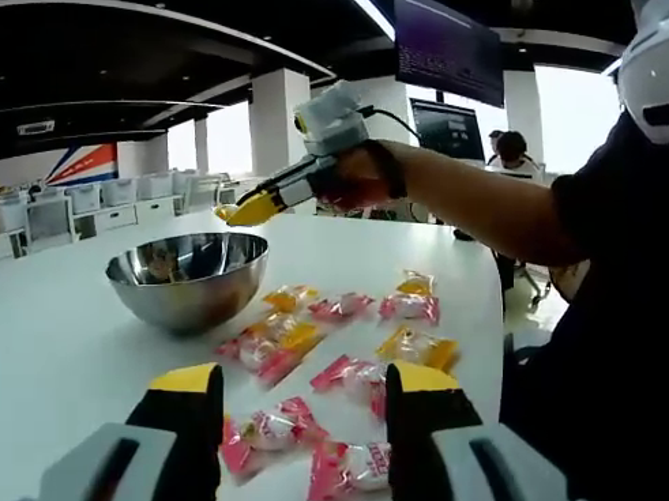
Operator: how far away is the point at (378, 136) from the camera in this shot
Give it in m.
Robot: 4.59 m
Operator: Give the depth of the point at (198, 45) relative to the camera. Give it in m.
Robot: 2.71 m
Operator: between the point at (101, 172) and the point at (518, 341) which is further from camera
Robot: The point at (101, 172)
